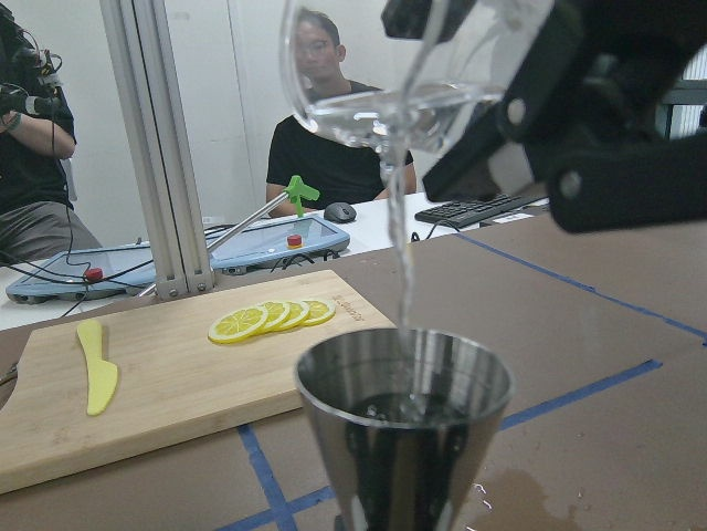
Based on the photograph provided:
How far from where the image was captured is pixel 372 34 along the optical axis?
0.112 metres

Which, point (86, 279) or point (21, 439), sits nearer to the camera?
point (21, 439)

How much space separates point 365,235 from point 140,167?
2.231ft

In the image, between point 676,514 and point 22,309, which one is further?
point 22,309

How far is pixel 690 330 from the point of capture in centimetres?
47.0

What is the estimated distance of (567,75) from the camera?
0.282 ft

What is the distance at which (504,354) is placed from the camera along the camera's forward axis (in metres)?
0.453

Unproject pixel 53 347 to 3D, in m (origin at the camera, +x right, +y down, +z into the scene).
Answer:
(-0.284, 0.075, 0.485)

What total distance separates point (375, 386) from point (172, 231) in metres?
0.508

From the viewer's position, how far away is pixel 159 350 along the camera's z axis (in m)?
0.466

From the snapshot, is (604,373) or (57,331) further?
(57,331)

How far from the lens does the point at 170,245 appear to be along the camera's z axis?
1.949ft

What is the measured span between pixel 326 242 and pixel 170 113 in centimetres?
52.4

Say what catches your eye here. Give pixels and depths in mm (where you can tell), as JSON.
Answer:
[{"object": "thin water stream", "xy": [400, 254]}, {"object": "steel jigger", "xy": [403, 433], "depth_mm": 94}, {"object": "glass cup", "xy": [414, 77]}]

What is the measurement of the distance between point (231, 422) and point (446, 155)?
1.023 feet

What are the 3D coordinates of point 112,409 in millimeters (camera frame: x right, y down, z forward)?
(-180, 105, 383)

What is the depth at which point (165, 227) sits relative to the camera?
0.586 m

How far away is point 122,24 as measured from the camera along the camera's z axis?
0.513m
